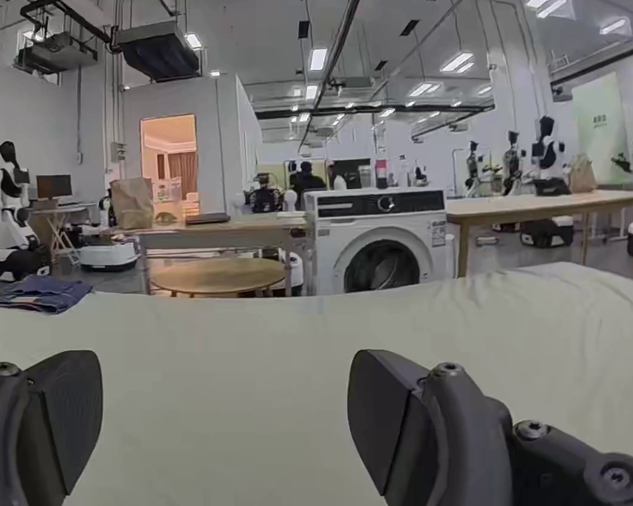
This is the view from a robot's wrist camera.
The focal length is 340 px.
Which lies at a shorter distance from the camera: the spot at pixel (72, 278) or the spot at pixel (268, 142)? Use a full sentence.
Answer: In the depth comparison of the spot at pixel (72, 278) and the spot at pixel (268, 142), the closer one is the spot at pixel (72, 278).
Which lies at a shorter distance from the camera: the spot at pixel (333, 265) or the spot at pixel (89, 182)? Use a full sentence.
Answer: In the depth comparison of the spot at pixel (333, 265) and the spot at pixel (89, 182), the closer one is the spot at pixel (333, 265).
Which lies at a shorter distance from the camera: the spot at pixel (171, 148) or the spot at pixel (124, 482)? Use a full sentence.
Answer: In the depth comparison of the spot at pixel (171, 148) and the spot at pixel (124, 482), the closer one is the spot at pixel (124, 482).
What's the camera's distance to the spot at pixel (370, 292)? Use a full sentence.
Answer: The spot at pixel (370, 292) appears at a camera distance of 3.4 feet.
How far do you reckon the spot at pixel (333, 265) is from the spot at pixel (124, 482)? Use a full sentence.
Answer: The distance of the spot at pixel (333, 265) from the spot at pixel (124, 482) is about 4.0 feet.
